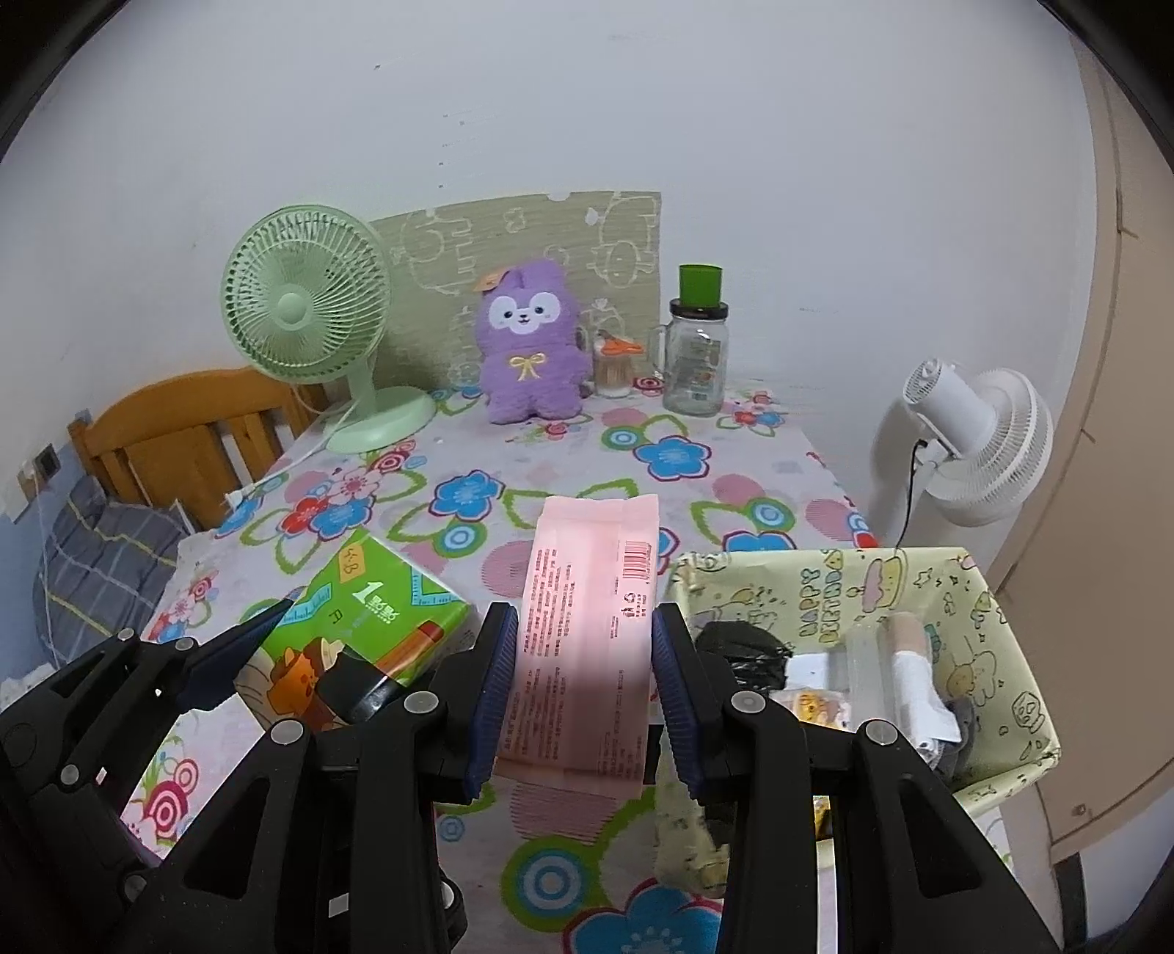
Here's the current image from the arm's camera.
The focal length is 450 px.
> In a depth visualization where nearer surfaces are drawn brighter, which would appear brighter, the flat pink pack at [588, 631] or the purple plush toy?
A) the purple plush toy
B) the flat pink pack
B
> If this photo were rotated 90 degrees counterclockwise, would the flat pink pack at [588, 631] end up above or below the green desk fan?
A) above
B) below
A
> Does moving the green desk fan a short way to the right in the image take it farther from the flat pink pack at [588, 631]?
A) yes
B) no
B
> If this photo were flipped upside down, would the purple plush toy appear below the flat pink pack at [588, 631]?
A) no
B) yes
B
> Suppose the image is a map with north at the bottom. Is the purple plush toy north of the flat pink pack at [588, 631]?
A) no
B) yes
A
